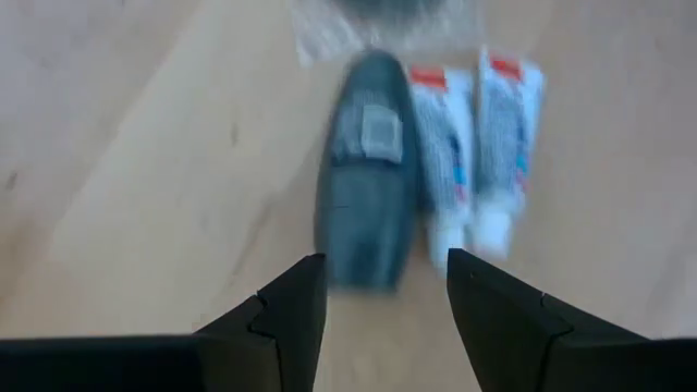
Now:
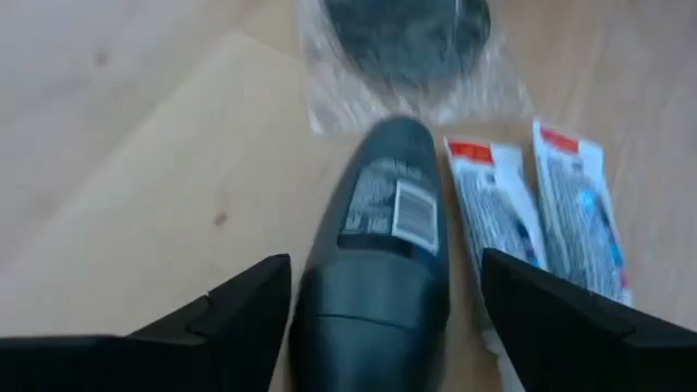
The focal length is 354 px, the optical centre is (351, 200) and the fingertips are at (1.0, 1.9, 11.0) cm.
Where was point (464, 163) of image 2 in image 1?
[421, 89]
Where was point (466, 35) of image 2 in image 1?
out of view
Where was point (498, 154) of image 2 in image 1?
[448, 80]
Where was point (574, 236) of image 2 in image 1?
[496, 151]
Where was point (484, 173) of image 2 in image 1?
[436, 98]
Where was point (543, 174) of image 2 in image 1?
[484, 98]
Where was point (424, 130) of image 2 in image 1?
[396, 63]
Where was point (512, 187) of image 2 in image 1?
[457, 109]
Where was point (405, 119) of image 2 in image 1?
[381, 53]
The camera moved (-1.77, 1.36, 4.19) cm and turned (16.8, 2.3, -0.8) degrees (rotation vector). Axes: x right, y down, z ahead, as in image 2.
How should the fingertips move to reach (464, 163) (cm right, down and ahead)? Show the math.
Match in image 1: (421, 89)
Lens distortion: small
With the camera's turn undone = (421, 89) rotated by (-16.8, -2.3, 0.8) degrees = (404, 197)
Shift in x = 404 − 464 = -60 px
Pixels from centre = 404 − 351 = 53 px
Depth = (focal length × move right − pixels from centre × move ahead) / shift = (354 × (-1.77) − 53 × 4.19) / (-60) = (-626.58 − 222.07) / (-60) = -848.65 / (-60) = 14.1 cm
Right of the camera = (x − centre x) × depth / focal length = (464 − 351) × 14.1 / 354 = 4.5 cm
Down from the camera = (y − centre y) × depth / focal length = (163 − 200) × 14.1 / 354 = -1.5 cm
Offset = (right, down, depth) − fingertips = (4.5, -1.5, 14.1) − (1.0, 1.9, 11.0) = (3.5, -3.4, 3.1) cm
Would the fingertips close on that exact spot? no
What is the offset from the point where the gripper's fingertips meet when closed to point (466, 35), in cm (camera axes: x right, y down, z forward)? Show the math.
Match in image 1: out of view, so can't triangulate
Depth ≈ 16.5 cm
Right of the camera = (x − centre x) × depth / focal length = (466 − 351) × 16.5 / 354 = 5.4 cm
Down from the camera = (y − centre y) × depth / focal length = (35 − 200) × 16.5 / 354 = -7.7 cm
Offset = (right, down, depth) − fingertips = (5.4, -7.7, 16.5) − (1.0, 1.9, 11.0) = (4.4, -9.6, 5.5) cm
Would the fingertips close on that exact spot? no
